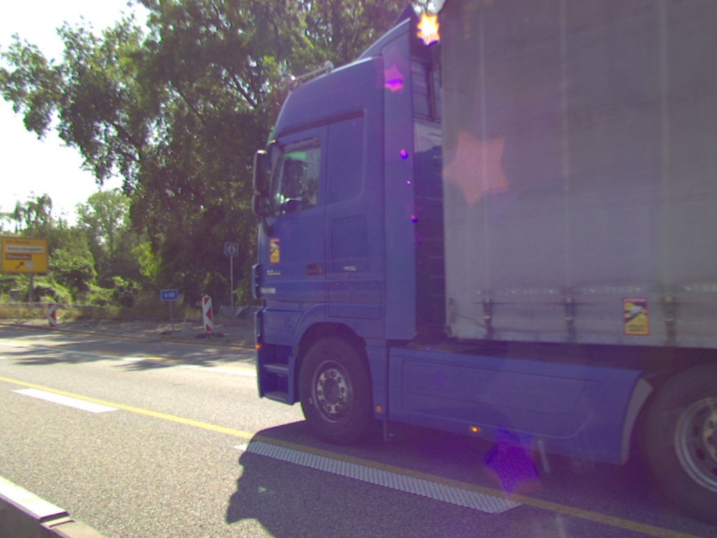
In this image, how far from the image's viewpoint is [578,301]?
4649 millimetres

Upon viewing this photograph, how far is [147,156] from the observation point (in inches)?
1338

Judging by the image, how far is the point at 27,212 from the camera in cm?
5707

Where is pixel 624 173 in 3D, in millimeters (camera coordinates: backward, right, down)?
(-4219, 1757, -610)

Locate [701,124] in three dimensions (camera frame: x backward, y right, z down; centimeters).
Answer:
(-389, 211, -86)

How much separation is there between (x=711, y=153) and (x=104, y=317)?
111 ft

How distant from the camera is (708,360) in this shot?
460 centimetres

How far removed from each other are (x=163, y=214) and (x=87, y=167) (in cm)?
718

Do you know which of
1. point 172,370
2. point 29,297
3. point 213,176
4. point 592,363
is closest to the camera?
point 592,363

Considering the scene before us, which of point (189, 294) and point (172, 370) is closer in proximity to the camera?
point (172, 370)

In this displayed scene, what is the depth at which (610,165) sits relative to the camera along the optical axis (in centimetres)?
427

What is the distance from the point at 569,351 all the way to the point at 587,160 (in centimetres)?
155

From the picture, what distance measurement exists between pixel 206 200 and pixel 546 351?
1303 inches

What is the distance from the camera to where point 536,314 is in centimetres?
470

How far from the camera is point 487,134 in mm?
5093

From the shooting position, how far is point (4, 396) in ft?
33.6

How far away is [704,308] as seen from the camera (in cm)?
387

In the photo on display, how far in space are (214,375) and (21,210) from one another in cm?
5125

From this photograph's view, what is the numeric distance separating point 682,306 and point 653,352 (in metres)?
0.82

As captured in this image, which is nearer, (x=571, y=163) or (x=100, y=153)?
(x=571, y=163)

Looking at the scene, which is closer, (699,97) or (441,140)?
(699,97)

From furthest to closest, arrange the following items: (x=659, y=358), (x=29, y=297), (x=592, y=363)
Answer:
(x=29, y=297) > (x=659, y=358) > (x=592, y=363)

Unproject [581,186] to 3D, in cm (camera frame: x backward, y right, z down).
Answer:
(-444, 154, -55)
